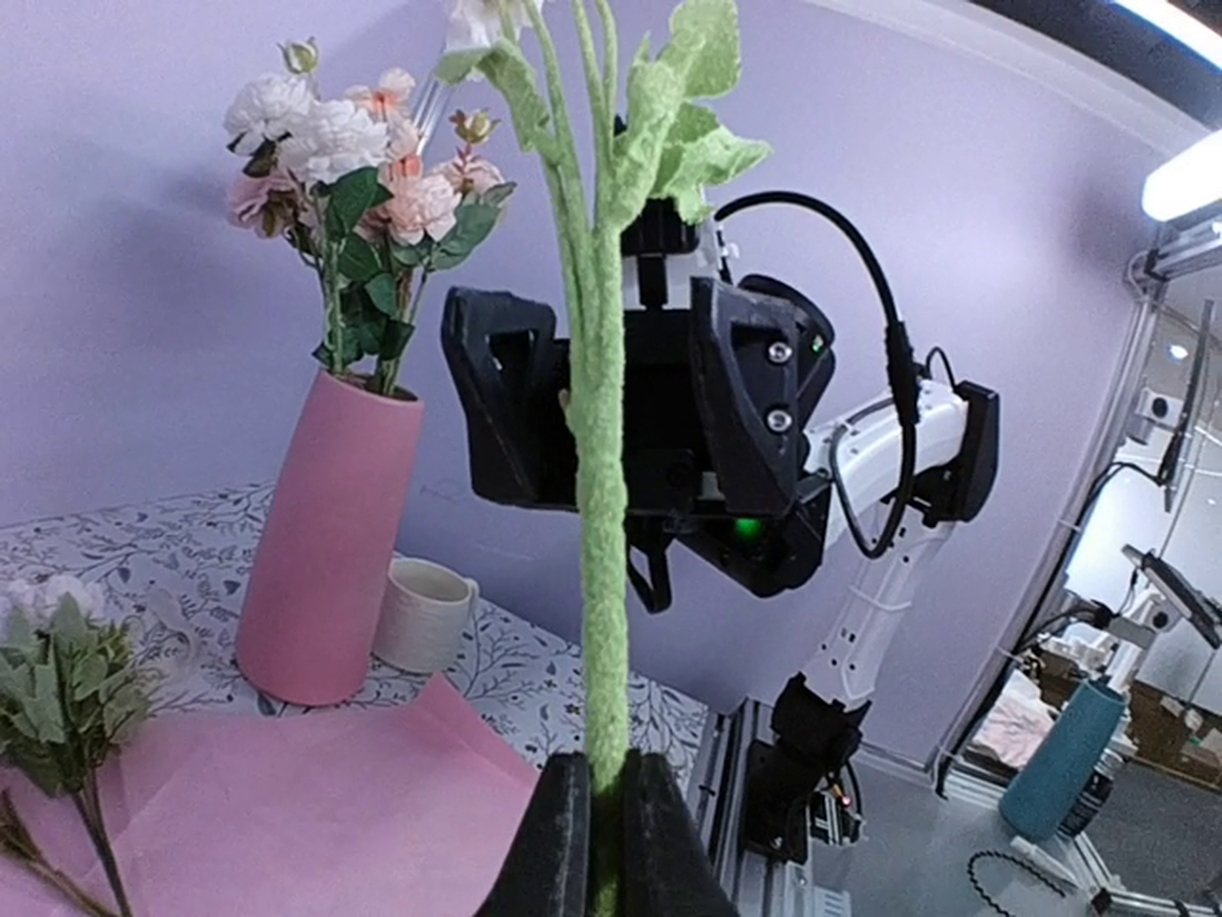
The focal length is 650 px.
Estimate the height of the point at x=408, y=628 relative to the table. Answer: 0.049 m
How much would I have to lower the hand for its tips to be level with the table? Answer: 0.307 m
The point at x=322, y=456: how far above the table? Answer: 0.219 m
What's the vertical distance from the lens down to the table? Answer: 0.370 m
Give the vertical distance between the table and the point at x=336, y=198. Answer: 0.397 m
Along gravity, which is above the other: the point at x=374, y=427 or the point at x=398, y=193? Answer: the point at x=398, y=193
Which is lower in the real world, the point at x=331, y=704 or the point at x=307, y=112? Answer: the point at x=331, y=704
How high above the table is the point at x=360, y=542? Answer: 0.163 m
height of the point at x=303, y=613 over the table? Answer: 0.094 m
